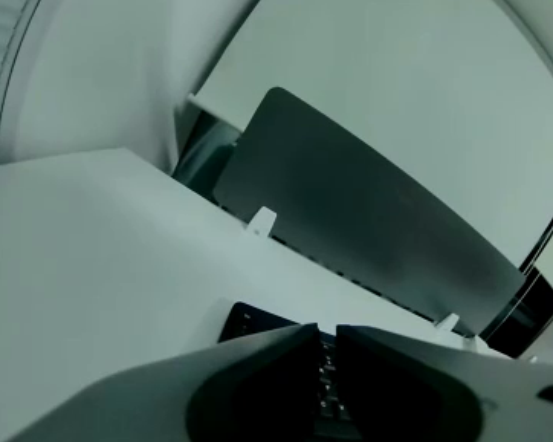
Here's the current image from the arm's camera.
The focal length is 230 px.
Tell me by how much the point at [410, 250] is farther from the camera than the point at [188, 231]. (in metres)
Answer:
0.063
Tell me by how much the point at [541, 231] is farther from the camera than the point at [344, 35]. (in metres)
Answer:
0.076
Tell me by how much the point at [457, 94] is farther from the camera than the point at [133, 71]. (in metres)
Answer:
0.073
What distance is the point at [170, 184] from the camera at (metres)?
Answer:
0.401
